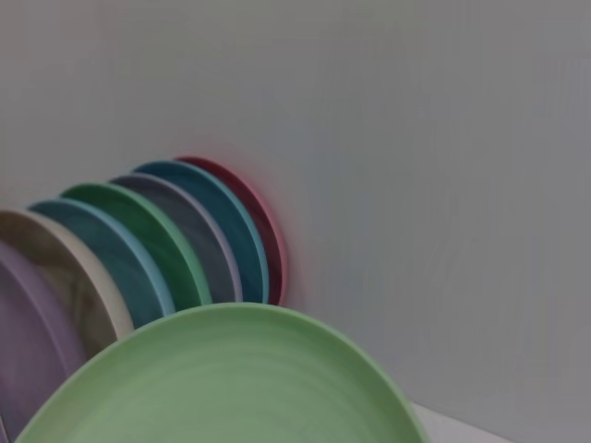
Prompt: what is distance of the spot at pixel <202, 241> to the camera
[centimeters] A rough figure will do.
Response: 42

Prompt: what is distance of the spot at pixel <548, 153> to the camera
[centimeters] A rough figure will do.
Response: 35

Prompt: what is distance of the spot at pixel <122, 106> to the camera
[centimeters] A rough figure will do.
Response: 55

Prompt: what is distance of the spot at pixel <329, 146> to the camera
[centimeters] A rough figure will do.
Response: 44

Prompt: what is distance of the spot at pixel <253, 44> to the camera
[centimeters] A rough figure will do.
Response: 44

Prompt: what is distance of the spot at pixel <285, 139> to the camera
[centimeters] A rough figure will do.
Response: 46

